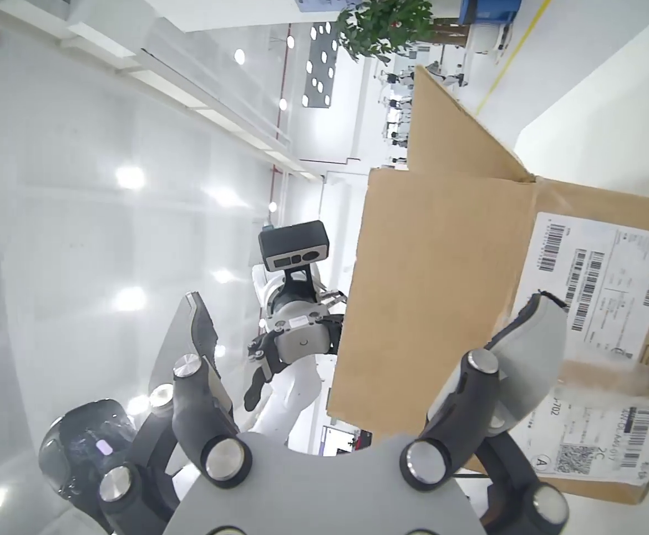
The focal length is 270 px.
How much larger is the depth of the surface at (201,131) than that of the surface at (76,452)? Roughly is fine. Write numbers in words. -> three hundred fifty-five centimetres
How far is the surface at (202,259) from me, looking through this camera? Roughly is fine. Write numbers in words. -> four hundred forty-five centimetres
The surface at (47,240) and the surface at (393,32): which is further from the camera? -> the surface at (47,240)
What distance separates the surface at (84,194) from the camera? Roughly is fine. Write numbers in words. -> two hundred ninety centimetres
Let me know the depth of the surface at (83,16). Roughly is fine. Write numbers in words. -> two hundred fourteen centimetres
